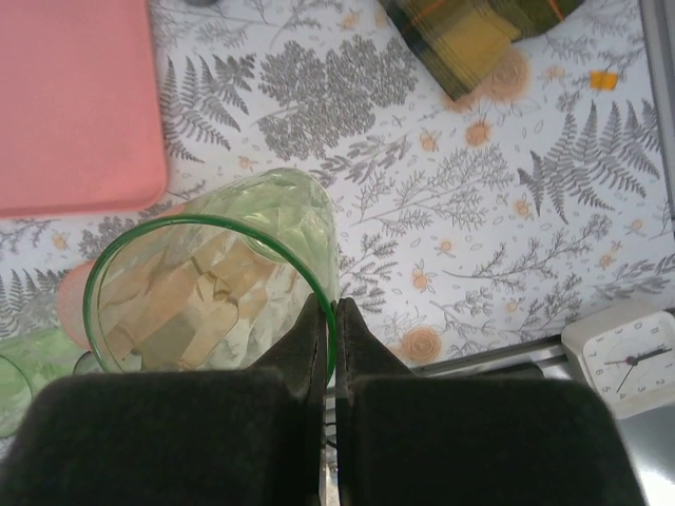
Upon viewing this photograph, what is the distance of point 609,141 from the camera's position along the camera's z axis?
0.38 meters

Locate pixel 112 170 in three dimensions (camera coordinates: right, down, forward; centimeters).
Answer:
(-22.3, -8.0, 40.4)

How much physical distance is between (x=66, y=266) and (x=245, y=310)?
0.35 metres

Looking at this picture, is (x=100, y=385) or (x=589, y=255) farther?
(x=589, y=255)

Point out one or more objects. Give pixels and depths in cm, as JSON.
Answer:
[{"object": "green tumbler", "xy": [212, 286], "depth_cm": 17.7}, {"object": "white clock", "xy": [622, 359], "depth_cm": 37.0}]

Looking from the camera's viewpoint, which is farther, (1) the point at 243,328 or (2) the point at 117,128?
(2) the point at 117,128

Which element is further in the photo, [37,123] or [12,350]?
[37,123]

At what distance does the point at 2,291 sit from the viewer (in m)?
0.44

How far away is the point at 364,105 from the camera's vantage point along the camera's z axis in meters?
0.38

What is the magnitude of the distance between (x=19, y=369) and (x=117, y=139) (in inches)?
8.73

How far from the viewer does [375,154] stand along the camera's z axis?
389 mm

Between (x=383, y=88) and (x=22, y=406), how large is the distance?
424 millimetres

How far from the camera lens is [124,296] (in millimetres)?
150

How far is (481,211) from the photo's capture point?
392 mm

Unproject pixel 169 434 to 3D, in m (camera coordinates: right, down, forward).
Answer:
(-0.013, 0.014, 0.032)

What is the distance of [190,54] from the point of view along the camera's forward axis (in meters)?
0.38

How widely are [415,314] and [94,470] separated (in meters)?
0.40

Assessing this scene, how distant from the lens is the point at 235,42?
380 millimetres
